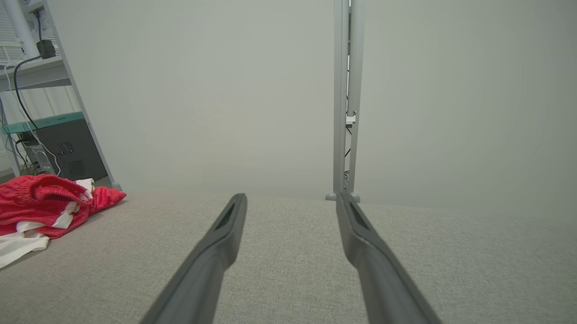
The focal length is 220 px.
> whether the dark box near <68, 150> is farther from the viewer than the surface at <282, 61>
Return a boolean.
true
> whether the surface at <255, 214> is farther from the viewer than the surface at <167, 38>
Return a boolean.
false
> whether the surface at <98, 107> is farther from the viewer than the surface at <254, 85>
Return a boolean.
true
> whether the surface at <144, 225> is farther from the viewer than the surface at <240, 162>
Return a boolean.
false
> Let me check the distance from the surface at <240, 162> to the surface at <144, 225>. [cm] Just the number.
40.7
